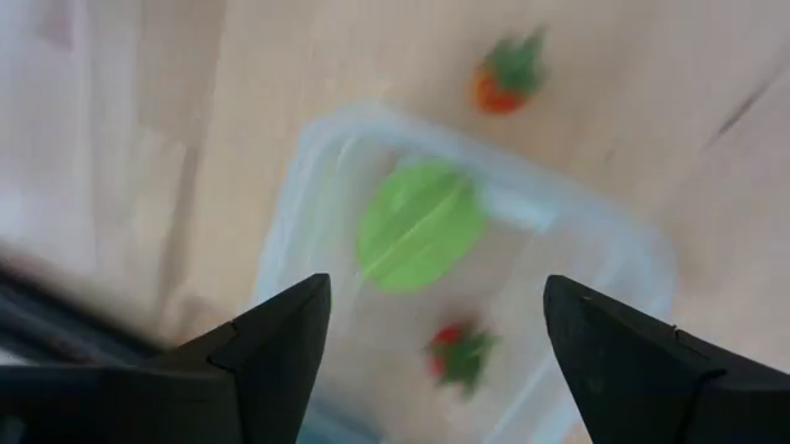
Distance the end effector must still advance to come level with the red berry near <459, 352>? 10.8 cm
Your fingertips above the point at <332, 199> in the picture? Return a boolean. False
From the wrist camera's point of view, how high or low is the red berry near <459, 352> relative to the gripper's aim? Down by 10.1 cm
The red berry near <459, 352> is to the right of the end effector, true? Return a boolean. True
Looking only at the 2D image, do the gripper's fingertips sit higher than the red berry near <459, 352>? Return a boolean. True
